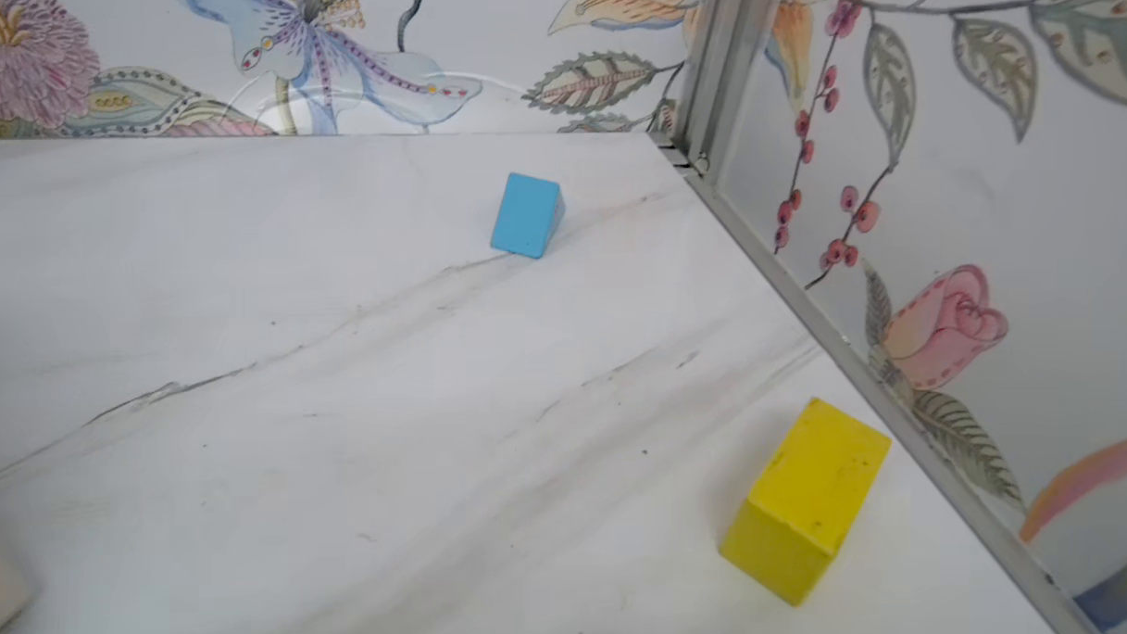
Someone wants to drag the yellow block at (786, 536) to the blue block at (532, 204). Do they drag it right or left in the picture?
Left

Imagine the robot picked up the blue block at (532, 204) and placed it at the yellow block at (786, 536). Would it have moved the object closer to the camera or farther from the camera?
Closer

To head to the blue block at (532, 204), should the yellow block at (786, 536) move down or up in the image?
Up

